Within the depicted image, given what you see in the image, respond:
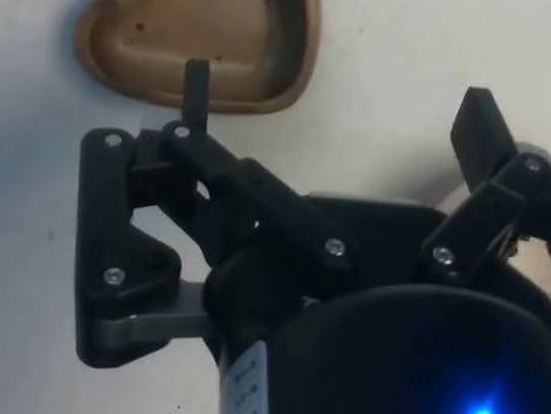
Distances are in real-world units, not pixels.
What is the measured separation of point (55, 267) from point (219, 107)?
0.354 feet

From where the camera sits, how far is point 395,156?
1.178 feet

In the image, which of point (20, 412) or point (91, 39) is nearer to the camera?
point (91, 39)

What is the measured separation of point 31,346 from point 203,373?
0.297ft

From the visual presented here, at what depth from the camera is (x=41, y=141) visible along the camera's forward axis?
304mm

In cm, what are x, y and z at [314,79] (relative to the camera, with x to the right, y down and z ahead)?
(1.7, -5.6, 32.4)

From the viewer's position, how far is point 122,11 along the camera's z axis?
27.3 cm

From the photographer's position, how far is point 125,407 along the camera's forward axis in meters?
0.386

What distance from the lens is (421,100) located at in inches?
13.55

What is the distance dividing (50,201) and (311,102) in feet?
0.404

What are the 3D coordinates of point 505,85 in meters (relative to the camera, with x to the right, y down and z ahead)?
(0.107, -0.057, 0.352)

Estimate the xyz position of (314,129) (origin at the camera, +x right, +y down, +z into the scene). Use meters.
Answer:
(0.018, -0.035, 0.339)

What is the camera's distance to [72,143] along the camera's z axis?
30.8cm

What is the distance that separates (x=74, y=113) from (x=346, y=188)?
0.134m

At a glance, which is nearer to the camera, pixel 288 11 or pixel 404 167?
pixel 288 11

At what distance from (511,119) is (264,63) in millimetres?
132

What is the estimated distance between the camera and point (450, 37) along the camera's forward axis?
332mm

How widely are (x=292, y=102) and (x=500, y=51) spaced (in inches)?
4.02

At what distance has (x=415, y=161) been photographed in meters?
0.364

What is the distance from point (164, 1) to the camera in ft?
0.919

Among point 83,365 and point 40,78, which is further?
point 83,365
